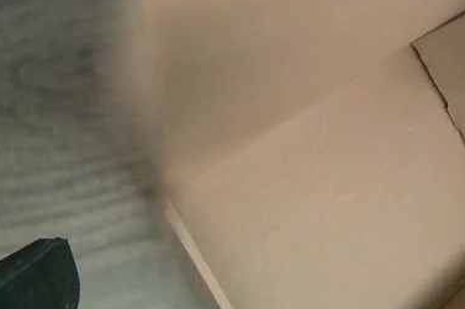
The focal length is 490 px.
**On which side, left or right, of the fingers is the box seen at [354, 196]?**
My answer: right.

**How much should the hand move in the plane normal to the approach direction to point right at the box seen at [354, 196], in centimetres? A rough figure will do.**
It's 4cm to the right and 15cm down in the gripper's frame.

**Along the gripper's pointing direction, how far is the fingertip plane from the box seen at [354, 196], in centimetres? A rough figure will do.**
I'd say 22cm.

